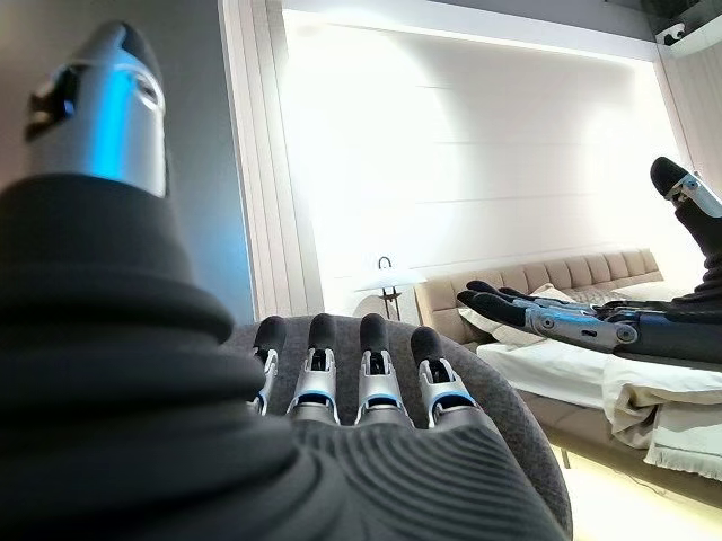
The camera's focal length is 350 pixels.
Prompt: What distance is the spot at 204,276 from the camera at, in cm? Number only.
Response: 99.1

Prompt: What distance is the spot at 672,375 from the camera at, in cm? Number only.
Response: 105.7

Prompt: What distance is the spot at 533,464 from the camera at, in cm? Number only.
Response: 53.7

Prompt: The spot at 204,276 to the spot at 533,464, how far, in cm? Number only.
Response: 84.2

